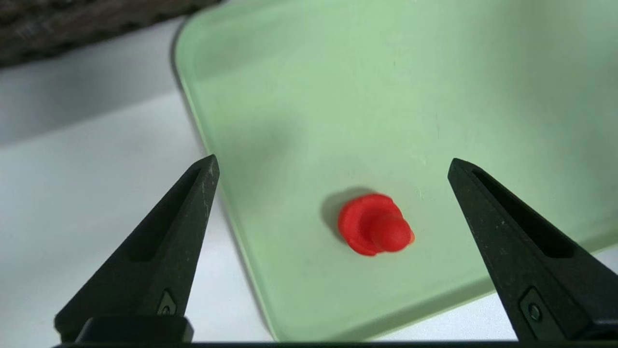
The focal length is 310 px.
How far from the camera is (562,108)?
0.844 ft

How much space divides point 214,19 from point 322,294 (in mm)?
222

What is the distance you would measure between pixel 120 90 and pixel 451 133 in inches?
10.08

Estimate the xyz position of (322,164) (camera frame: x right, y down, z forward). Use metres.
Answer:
(0.011, -0.009, 0.241)

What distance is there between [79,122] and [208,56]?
105 millimetres

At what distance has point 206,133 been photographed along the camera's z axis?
0.233m

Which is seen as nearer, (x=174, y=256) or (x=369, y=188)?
(x=174, y=256)

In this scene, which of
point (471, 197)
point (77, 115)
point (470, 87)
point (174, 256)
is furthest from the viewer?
point (470, 87)

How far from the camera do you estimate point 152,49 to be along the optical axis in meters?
0.227

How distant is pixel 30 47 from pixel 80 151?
2.82 inches

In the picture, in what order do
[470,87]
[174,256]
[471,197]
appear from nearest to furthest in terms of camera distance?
[174,256] → [471,197] → [470,87]

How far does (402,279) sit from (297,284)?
0.280ft

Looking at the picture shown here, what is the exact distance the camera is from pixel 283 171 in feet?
0.783

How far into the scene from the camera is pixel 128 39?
8.88 inches

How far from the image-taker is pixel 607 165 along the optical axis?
26.3 centimetres

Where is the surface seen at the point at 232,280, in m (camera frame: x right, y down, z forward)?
(-0.059, 0.080, 0.241)

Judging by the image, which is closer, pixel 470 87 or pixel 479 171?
pixel 479 171

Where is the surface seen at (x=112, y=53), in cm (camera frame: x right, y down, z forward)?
(-14.3, -8.9, 22.5)

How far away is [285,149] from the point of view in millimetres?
238

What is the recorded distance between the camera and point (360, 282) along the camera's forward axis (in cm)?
24.8

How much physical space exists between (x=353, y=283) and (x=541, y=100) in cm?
21.6

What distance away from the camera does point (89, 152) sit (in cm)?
22.7

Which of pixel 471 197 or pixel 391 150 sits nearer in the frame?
pixel 471 197
